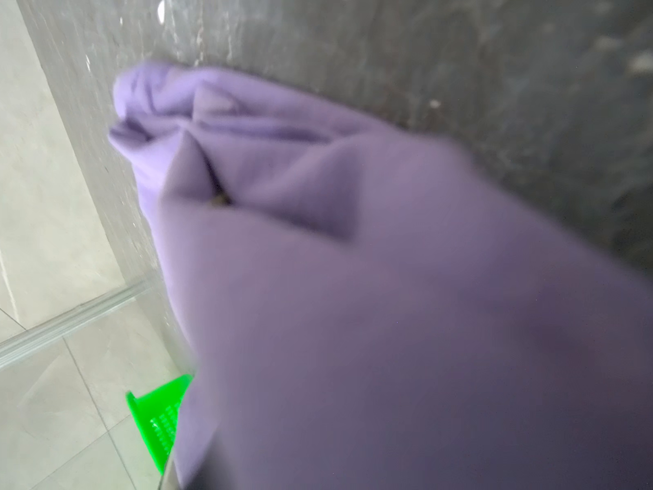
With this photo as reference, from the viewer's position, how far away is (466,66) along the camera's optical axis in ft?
0.172

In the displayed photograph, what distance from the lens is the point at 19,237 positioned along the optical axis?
1.490 ft

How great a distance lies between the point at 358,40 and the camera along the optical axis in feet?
0.205

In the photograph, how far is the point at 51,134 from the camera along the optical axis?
394mm

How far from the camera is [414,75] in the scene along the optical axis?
0.058m

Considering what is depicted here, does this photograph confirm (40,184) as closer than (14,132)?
No

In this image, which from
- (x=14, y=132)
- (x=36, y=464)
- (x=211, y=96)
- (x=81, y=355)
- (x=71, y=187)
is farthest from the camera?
(x=81, y=355)

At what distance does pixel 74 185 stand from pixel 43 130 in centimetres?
10.7

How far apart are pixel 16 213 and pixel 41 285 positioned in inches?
8.05

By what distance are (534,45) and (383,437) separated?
67 millimetres

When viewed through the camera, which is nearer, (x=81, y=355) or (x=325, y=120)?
(x=325, y=120)

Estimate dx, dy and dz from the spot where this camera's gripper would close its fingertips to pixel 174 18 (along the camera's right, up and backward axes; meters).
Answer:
(-0.050, 0.133, -0.009)

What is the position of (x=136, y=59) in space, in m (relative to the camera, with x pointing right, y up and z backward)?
(-0.100, 0.091, -0.136)

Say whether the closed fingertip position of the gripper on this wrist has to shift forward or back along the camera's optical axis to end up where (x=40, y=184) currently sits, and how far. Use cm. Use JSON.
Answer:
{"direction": "forward", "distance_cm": 33.2}

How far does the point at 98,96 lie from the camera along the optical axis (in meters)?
0.207

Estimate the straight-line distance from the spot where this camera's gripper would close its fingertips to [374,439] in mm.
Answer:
48

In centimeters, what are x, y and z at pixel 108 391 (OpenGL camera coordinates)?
(-53.3, -33.6, -62.4)

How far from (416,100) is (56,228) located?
2.302ft

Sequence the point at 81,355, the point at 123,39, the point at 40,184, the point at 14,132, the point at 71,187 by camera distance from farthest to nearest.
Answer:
the point at 81,355, the point at 71,187, the point at 40,184, the point at 14,132, the point at 123,39

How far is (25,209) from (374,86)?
25.62 inches

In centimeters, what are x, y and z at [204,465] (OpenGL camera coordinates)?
(-2.8, -4.7, -6.0)

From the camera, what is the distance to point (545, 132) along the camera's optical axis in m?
0.049

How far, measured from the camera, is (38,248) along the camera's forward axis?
494 mm

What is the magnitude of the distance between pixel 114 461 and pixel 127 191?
0.636 meters

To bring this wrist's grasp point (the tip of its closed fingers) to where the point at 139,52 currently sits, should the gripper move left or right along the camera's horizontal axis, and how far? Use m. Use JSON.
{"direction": "left", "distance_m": 0.086}

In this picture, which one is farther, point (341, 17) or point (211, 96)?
point (211, 96)

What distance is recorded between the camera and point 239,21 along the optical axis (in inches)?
3.23
